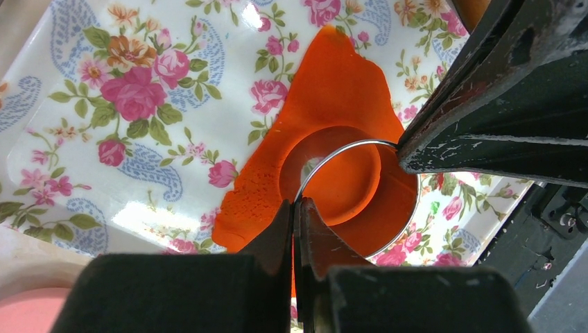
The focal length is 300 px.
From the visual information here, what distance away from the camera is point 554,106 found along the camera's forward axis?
0.09 metres

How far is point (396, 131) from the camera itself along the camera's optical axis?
193 millimetres

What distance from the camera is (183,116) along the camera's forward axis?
0.492 feet

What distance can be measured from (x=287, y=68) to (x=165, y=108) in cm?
6.5

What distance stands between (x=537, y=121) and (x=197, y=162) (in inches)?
5.74

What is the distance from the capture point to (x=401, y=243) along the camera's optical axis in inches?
8.97

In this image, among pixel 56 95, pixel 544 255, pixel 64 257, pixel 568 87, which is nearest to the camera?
pixel 568 87

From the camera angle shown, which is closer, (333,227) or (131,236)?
(131,236)

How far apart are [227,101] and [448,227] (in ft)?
0.65

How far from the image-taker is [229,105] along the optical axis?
15.6 cm

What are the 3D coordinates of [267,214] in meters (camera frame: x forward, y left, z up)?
(0.181, 0.019, -0.029)

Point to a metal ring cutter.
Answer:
(360, 149)

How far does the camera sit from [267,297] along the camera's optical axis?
0.133ft

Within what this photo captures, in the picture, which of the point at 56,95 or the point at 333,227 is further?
the point at 333,227

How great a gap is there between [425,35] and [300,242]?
157 mm

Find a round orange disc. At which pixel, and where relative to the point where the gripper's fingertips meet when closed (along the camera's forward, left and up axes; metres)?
(343,184), offset (0.033, -0.027, 0.009)

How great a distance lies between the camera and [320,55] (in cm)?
16.3

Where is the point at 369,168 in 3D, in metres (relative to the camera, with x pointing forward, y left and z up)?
(0.183, -0.043, -0.001)

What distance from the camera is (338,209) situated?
0.611ft
